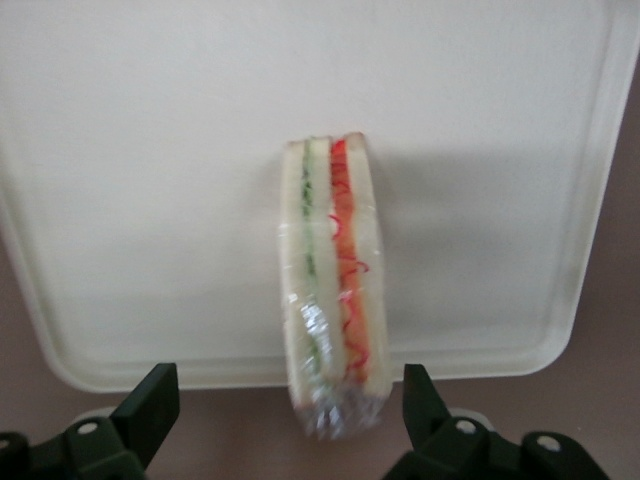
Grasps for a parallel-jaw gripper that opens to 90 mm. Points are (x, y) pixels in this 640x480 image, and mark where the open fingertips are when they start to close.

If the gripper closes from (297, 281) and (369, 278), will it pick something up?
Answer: No

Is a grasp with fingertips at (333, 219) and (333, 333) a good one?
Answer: No

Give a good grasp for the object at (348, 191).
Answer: [[263, 293], [404, 285]]

